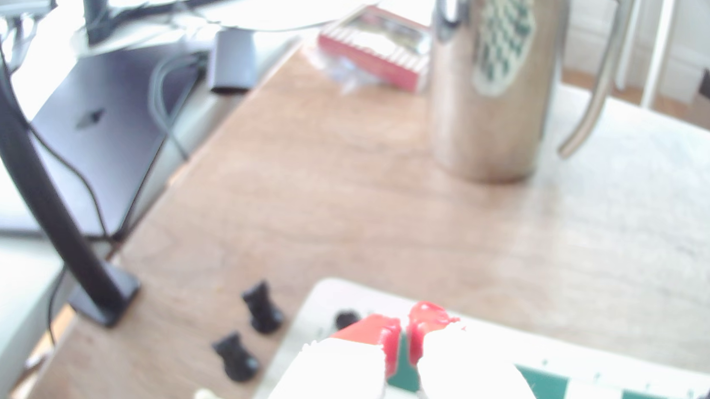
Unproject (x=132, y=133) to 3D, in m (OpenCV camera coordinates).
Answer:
(-0.215, -0.065, 0.467)

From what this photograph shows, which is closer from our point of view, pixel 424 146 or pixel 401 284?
pixel 401 284

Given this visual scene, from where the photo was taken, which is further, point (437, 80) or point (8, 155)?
point (437, 80)

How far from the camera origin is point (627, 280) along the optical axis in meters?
0.322

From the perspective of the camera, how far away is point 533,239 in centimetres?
35.5

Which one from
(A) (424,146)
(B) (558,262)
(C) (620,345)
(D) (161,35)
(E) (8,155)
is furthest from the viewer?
(D) (161,35)

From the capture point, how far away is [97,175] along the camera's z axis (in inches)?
16.89

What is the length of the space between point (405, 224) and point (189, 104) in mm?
269

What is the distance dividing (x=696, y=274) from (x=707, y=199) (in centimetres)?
9.3

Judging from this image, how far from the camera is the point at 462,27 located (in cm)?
32.1

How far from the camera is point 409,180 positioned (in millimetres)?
403

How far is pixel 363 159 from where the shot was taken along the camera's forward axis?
1.391 ft

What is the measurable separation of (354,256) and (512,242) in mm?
110

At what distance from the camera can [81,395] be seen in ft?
0.930

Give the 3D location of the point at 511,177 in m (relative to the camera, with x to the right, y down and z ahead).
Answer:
(0.120, -0.018, 0.392)

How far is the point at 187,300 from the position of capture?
337 mm

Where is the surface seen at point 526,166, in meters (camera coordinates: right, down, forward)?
(0.132, -0.026, 0.389)

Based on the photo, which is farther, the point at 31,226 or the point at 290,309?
the point at 31,226

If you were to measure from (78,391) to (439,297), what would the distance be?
25.2cm

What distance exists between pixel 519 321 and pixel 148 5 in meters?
0.687

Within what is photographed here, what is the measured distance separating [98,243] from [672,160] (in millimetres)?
504

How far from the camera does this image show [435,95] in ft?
1.233

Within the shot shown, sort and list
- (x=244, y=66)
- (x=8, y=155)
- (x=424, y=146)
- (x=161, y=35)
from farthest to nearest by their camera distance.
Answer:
(x=161, y=35)
(x=244, y=66)
(x=424, y=146)
(x=8, y=155)
